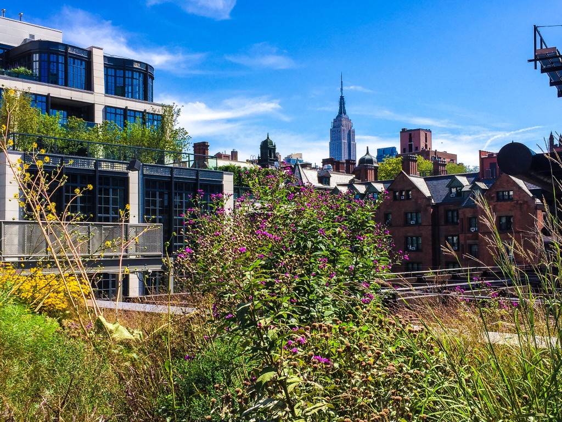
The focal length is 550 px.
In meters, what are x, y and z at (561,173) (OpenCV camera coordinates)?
(3.36, -0.44, 6.61)

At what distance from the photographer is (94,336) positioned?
7723mm

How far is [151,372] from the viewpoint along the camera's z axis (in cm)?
564

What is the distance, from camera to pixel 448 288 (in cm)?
1602

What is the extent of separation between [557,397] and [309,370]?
5.17ft

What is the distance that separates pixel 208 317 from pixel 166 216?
20921 millimetres

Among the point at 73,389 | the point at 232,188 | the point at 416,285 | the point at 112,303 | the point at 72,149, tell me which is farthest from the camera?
the point at 232,188

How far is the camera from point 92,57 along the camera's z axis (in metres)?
55.9

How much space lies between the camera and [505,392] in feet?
10.9

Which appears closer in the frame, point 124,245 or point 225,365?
point 225,365

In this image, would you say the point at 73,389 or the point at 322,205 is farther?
the point at 322,205

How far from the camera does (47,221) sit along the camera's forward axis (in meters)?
8.80

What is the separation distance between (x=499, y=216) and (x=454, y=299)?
39734mm

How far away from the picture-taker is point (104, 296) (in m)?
22.8

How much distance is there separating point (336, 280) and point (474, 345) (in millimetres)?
2070

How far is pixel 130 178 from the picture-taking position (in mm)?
26594

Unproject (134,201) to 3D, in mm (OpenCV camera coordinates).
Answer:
(-7128, -466, 26781)

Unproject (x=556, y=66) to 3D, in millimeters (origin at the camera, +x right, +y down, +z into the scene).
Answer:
(4226, -2208, 8453)

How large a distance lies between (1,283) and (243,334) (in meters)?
7.24

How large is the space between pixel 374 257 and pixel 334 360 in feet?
16.1

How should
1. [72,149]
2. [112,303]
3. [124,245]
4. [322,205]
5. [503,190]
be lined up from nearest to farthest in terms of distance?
[322,205] → [124,245] → [112,303] → [72,149] → [503,190]

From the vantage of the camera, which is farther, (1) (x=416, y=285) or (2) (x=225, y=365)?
(1) (x=416, y=285)

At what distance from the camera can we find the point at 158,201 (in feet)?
91.1
